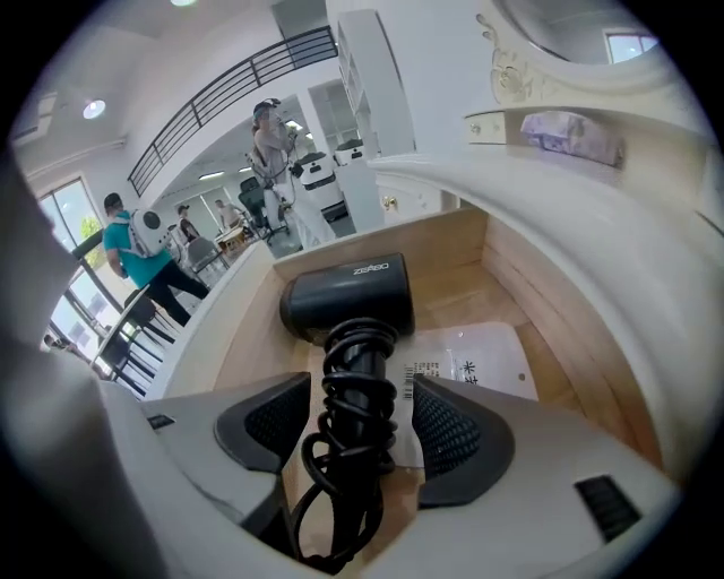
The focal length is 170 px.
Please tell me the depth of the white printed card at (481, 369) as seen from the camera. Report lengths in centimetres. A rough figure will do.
11 centimetres
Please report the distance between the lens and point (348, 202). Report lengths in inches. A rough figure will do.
48 inches
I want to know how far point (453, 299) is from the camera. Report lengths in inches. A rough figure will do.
7 inches
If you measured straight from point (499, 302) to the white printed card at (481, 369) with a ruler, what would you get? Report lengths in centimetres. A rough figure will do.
8 centimetres
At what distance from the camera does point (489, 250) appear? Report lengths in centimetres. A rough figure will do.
17 centimetres
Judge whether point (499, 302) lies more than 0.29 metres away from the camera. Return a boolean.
false
